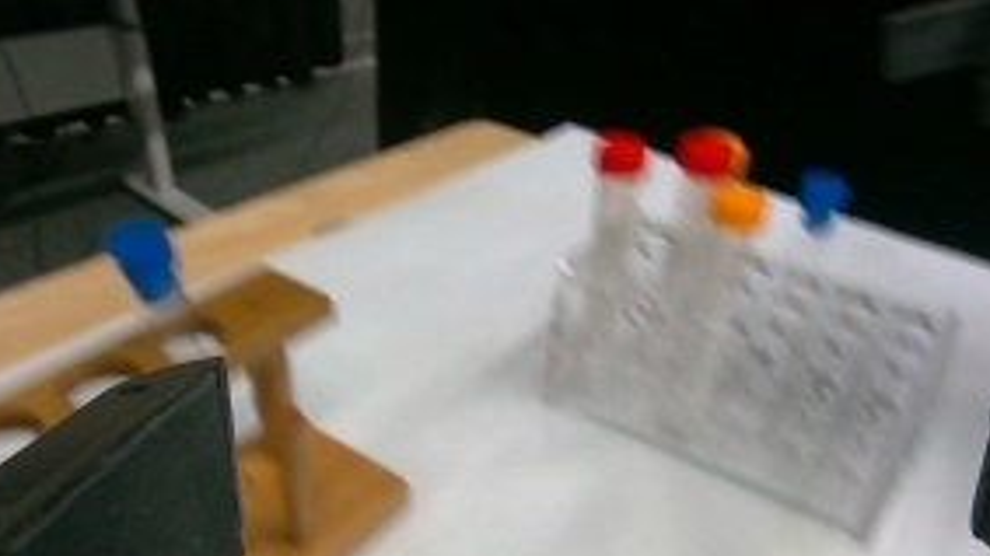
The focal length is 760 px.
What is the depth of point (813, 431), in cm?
29.7
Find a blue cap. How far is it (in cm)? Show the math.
Position in the image: (134, 239)
Edges: (130, 222), (156, 298)
Span in the image = √((156 - 130)² + (298 - 222)²) = 80 px
Real span ≈ 2.2 cm
Distance from the camera = focal length × real span / span in the image = 760 × 2.2 / 80 = 20.9 cm
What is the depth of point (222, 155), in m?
1.99
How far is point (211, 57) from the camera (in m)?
2.19
